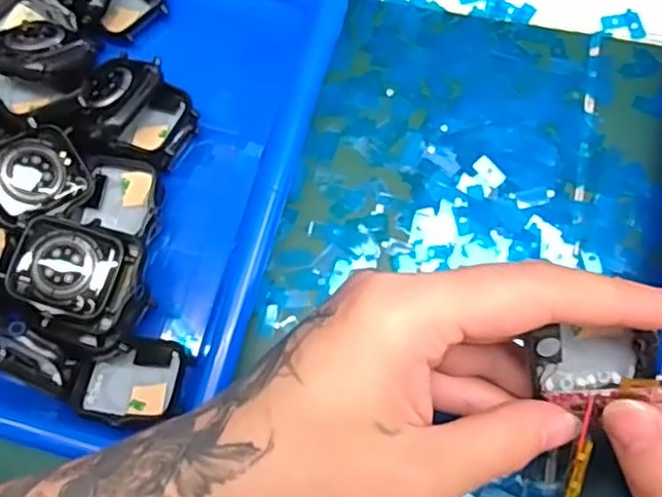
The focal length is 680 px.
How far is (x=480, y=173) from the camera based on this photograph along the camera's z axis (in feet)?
1.044

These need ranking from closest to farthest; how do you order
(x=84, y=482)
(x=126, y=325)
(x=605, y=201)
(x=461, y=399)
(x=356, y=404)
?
(x=356, y=404), (x=84, y=482), (x=461, y=399), (x=126, y=325), (x=605, y=201)

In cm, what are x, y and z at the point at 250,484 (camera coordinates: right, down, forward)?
(-2.2, 6.4, 18.3)

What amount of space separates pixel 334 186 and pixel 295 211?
0.072ft

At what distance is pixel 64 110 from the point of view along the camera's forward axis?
0.291 meters

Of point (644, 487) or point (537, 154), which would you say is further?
point (537, 154)

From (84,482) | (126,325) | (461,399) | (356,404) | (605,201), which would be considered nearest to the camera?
(356,404)

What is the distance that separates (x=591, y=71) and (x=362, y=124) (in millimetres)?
117

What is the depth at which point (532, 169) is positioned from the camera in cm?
31.9

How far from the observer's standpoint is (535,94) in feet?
1.083

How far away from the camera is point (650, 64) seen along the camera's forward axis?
335 mm

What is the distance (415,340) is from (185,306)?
0.499 feet

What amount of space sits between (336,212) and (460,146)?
0.067m

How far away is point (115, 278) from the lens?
0.904 feet

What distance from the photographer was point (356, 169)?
32.1 centimetres

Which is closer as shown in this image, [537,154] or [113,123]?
[113,123]

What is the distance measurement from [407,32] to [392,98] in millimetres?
37

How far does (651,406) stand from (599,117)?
6.80 inches

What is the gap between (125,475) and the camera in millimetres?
197

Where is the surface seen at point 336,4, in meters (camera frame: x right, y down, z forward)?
(0.003, -0.113, 0.314)

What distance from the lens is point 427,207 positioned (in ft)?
1.035

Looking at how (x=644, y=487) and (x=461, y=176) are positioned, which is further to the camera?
(x=461, y=176)

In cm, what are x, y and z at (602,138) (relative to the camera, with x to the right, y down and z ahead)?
(13.1, -5.3, 32.5)
